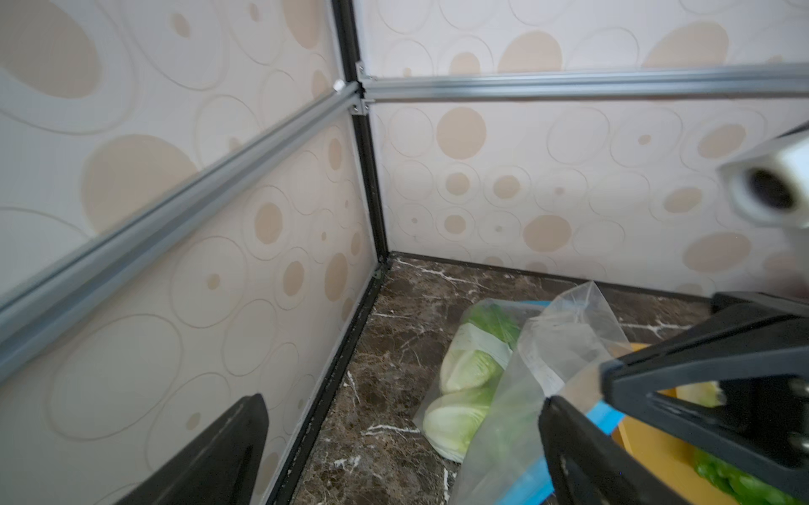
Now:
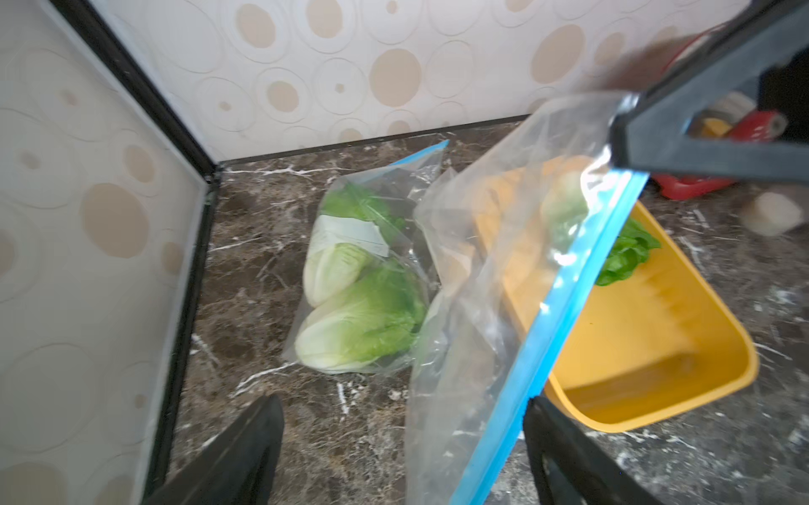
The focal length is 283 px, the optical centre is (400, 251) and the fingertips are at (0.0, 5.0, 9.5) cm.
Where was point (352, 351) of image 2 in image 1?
[469, 445]
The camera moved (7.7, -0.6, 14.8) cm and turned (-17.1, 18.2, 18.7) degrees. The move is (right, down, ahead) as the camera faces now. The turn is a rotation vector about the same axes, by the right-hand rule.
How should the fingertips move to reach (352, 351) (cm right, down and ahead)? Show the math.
Same point in image 1: (469, 445)
Lens distortion: small
Without the rotation = (469, 445) rotated by (17.1, -18.2, -18.7) degrees = (412, 322)
Disparity in x = 412 - 352 = 60 px
Pixels from centre = 412 - 400 = 12 px
Depth = (focal length · move right - pixels from centre · move ahead) / disparity = (283 · 7.7 - 12 · 14.8) / 60 = (2179.1 - 177.6) / 60 = 2001.5 / 60 = 33.4 cm
Right of the camera ≈ -5.6 cm
Down from the camera ≈ 11.0 cm
Offset = (right, down, depth) - fingertips = (-5.6, 11.0, 33.4) - (0.0, 5.0, 9.5) = (-5.6, 6.0, 23.9) cm
Between the fingers? no
